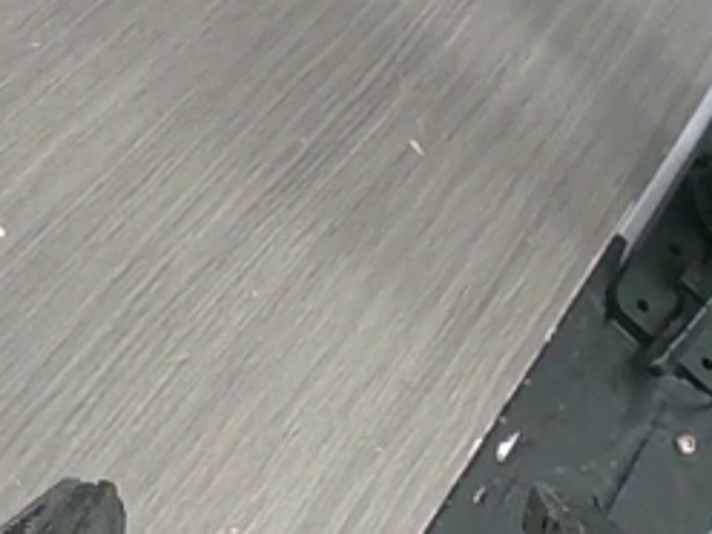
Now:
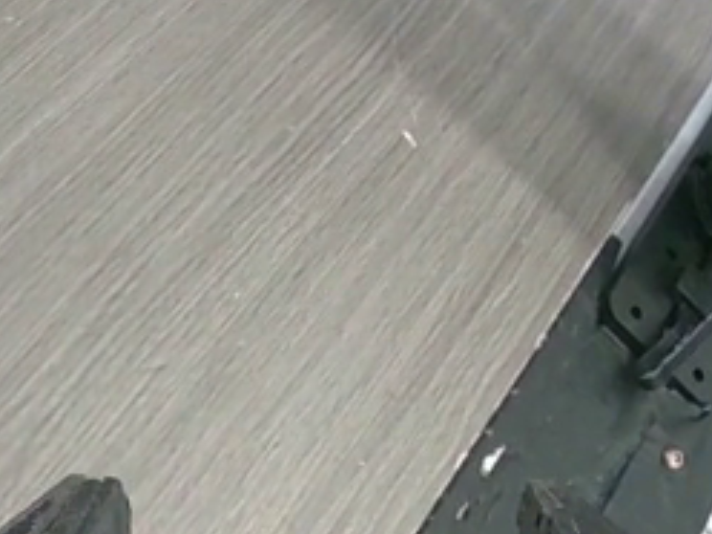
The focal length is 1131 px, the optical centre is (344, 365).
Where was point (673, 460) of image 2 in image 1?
[686, 445]
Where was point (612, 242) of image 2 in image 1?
[618, 241]
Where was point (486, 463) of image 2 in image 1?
[501, 449]
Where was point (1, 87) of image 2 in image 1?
[29, 106]
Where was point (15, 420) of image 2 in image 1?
[48, 410]
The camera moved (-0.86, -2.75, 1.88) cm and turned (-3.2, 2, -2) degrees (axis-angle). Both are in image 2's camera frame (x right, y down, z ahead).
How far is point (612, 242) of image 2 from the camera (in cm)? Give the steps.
Same point in image 1: (618, 241)
Lens distortion: small
Without the rotation = (618, 241) rotated by (3.2, -2, 2) degrees = (584, 187)
Disparity in y = 187 − 242 = -55 px
Pixels from centre = 187 − 365 = -178 px
Depth = (focal length × move down − pixels from centre × move ahead) ÷ disparity = (1131 × (-2.75) − (-178) × 1.88) ÷ (-55) = (-3110.25 − (-334.64)) ÷ (-55) = -2775.61 ÷ (-55) = 50.5 cm
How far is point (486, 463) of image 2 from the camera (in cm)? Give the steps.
Same point in image 1: (501, 449)
Lens distortion: small
Without the rotation = (501, 449) rotated by (3.2, -2, 2) degrees = (459, 390)
Disparity in y = 390 − 463 = -73 px
Pixels from centre = 390 − 365 = 25 px
Depth = (focal length × move down − pixels from centre × move ahead) ÷ disparity = (1131 × (-2.75) − 25 × 1.88) ÷ (-73) = (-3110.25 − 47) ÷ (-73) = -3157.25 ÷ (-73) = 43.2 cm
